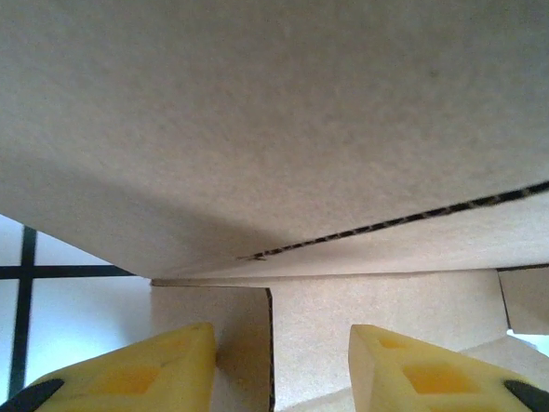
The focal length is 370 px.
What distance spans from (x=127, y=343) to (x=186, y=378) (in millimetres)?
70

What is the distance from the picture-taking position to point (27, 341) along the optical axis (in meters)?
0.112

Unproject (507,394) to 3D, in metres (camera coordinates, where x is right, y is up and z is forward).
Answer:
(0.039, -0.031, 0.060)

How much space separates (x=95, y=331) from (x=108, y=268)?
21 millimetres

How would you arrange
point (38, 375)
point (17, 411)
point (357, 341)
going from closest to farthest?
point (17, 411) → point (357, 341) → point (38, 375)

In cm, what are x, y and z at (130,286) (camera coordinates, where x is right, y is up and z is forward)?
(-5.2, -2.9, 13.2)

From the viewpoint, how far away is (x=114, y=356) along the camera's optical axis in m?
0.074

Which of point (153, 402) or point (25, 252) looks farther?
point (25, 252)

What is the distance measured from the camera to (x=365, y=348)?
0.080 meters

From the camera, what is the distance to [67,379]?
6.5 centimetres

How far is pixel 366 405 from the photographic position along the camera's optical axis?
0.080 m

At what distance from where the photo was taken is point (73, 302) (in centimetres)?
12.1

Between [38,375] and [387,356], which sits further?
[38,375]

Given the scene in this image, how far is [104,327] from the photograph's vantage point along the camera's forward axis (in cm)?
12.4

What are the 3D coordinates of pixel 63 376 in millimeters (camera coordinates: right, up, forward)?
(-39, -31, 67)

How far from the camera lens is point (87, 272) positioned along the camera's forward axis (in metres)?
0.125

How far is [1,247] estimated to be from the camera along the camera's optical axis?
113mm

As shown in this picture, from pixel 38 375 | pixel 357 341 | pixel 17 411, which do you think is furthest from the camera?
pixel 38 375

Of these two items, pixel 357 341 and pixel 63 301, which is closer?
pixel 357 341

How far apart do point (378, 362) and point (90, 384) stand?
2.10 inches

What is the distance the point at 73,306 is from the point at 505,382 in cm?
12.1

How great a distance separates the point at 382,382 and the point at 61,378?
58 mm
